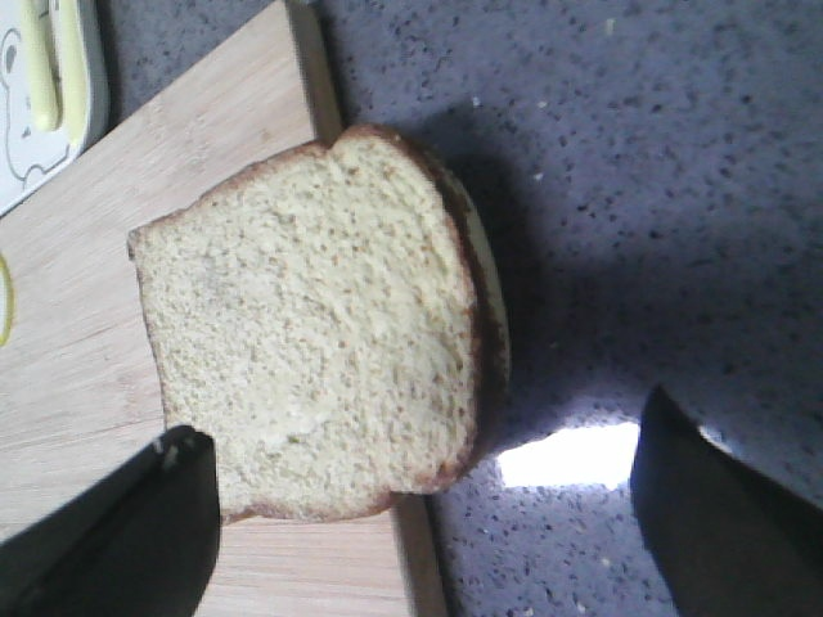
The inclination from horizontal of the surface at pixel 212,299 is 2 deg.
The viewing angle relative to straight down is 36 deg.
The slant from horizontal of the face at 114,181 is 1 deg.
